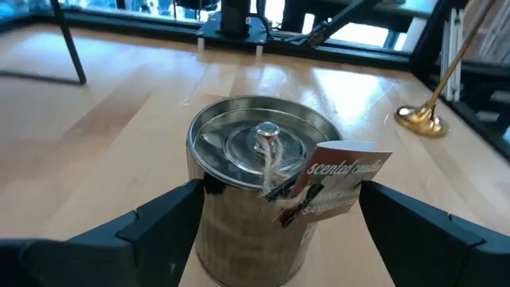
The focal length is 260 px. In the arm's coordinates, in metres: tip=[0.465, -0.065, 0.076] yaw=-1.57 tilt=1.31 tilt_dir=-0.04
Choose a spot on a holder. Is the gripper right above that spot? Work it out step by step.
Holder: pixel (259, 198)
Spot straight below the gripper: (281, 191)
Offset right in the image ≈ -0.010 m
Offset up in the image ≈ -0.011 m
Image right, in the arm's axes = (cos(yaw), sin(yaw)) = (cos(-1.57), sin(-1.57)) = (0.001, -1.000)
Image up, in the arm's axes = (-sin(yaw), cos(yaw)) = (1.000, 0.001)
Move = offset right · image right + offset up · image up = -0.010 · (0.001, -1.000) + (-0.011) · (1.000, 0.001) = (-0.011, 0.010) m
Goal = tip + move = (0.465, -0.065) + (-0.011, 0.010) = (0.454, -0.055) m
Distance to move = √((-0.011)² + 0.010²) = 0.015 m
Lined up (within 0.02 m)? 0.015 < 0.02, so yes
